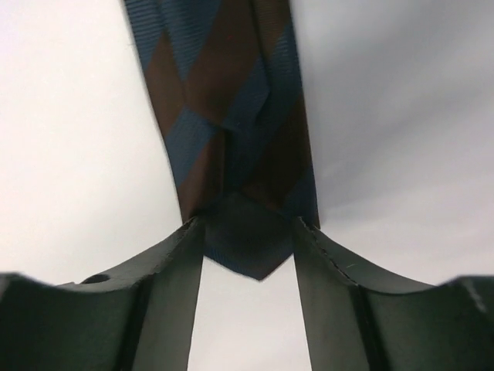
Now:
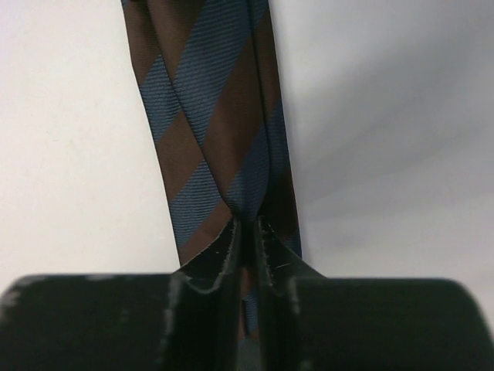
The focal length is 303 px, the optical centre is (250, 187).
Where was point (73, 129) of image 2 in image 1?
out of view
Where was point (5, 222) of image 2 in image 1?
out of view
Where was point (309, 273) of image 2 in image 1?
on the gripper
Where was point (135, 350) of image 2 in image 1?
on the gripper
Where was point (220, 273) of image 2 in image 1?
on the gripper
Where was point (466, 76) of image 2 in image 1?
out of view
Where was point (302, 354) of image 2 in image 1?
on the gripper
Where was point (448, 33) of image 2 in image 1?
out of view
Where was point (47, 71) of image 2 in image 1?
out of view
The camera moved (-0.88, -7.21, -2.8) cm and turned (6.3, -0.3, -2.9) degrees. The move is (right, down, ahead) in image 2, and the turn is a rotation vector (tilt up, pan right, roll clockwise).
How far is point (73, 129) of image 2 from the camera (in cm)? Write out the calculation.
In image 1: out of view, so can't triangulate
Depth by eye ≈ 14.8 cm
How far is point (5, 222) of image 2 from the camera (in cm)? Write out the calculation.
In image 1: out of view, so can't triangulate
Depth by eye ≈ 17.7 cm
